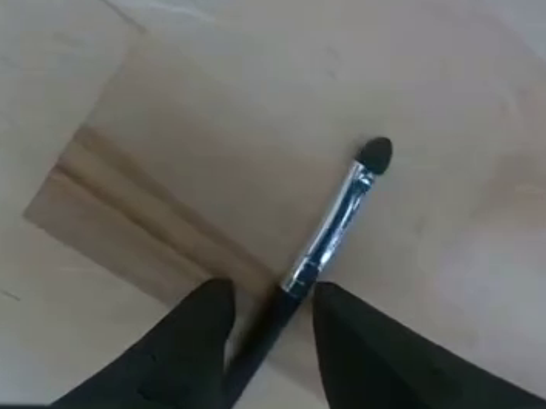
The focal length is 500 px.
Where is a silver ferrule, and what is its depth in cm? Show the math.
Location: (321, 247)
Opposite edges: (290, 296), (367, 170)
Span in the image = √((367 − 290)² + (296 − 170)²) = 148 px
Real span ≈ 2.9 cm
Distance = focal length × real span / span in the image = 500 × 2.9 / 148 = 9.8 cm
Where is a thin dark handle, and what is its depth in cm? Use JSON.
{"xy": [281, 307], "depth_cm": 10.2}
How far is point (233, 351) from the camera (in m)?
0.10
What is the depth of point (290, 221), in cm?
9.7
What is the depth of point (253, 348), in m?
0.10
